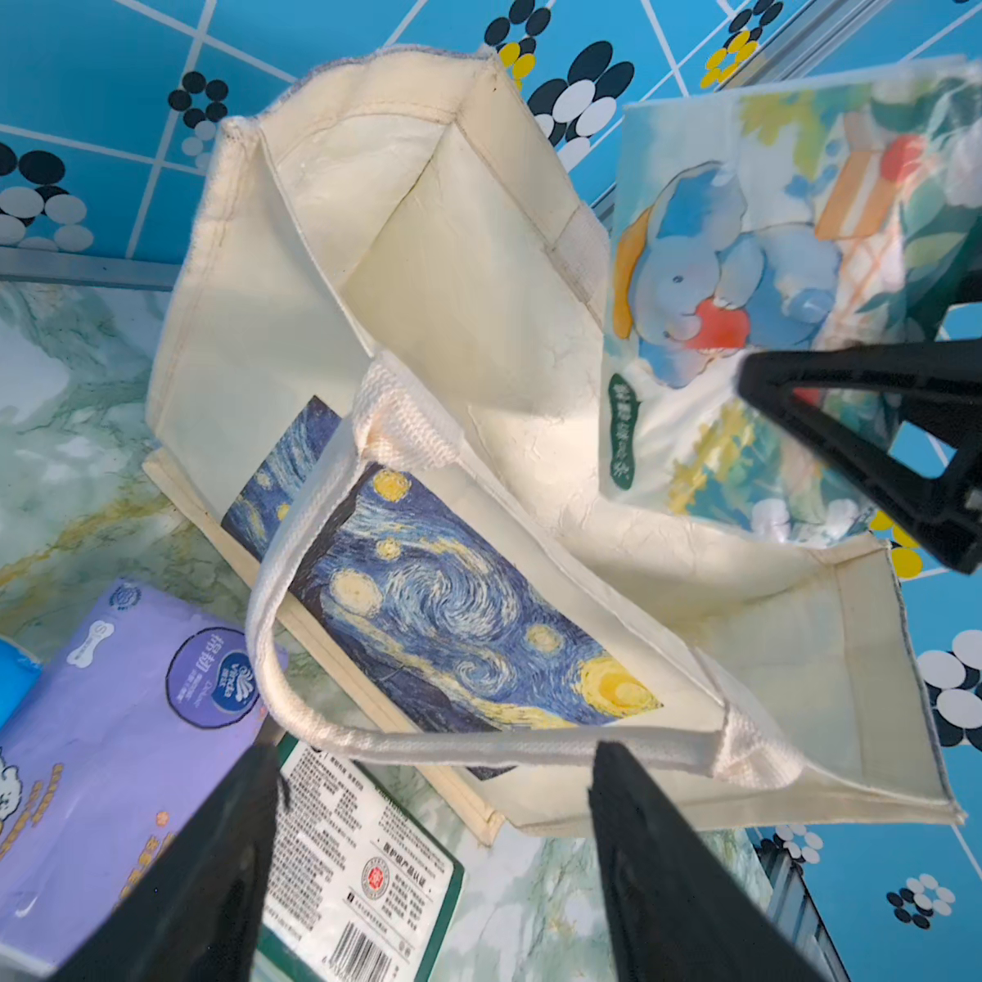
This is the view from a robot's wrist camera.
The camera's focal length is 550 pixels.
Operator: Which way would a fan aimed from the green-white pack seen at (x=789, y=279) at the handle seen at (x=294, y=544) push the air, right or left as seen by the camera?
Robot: Left.
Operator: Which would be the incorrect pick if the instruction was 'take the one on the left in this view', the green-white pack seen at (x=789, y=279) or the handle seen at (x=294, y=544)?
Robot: The green-white pack.
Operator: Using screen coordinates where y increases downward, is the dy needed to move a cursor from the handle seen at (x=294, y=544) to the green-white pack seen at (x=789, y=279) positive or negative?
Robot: Negative.
